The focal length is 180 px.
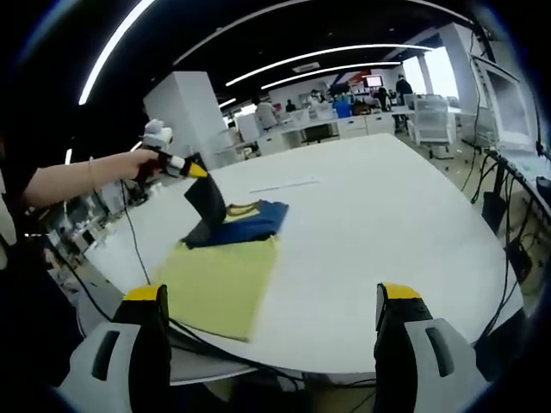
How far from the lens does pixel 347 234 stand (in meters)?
0.357

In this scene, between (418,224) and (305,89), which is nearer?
(418,224)

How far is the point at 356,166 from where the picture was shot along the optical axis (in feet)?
2.073

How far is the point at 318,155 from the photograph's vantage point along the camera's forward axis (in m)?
0.901

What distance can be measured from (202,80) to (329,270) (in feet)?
13.067

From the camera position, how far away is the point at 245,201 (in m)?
0.671

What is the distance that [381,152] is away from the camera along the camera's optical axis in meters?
0.677

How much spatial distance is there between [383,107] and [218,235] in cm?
266.7

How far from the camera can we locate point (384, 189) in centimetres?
44.4

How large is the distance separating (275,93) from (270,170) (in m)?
6.318

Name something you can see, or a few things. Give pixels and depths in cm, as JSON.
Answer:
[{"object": "garment", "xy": [234, 222], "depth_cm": 54.8}, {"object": "yellow template", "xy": [219, 284], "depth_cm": 34.7}, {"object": "tabletop", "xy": [370, 249], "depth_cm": 29.8}]

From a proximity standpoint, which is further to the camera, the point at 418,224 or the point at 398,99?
the point at 398,99

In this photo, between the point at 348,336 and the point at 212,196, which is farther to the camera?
the point at 212,196

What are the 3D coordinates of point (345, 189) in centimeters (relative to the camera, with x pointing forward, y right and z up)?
(51.5, 22.1, 5.2)

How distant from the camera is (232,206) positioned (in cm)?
66.0

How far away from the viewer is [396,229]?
1.015ft

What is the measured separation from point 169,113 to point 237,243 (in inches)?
130.91

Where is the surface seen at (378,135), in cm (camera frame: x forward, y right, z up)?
(93.5, 66.2, 44.7)
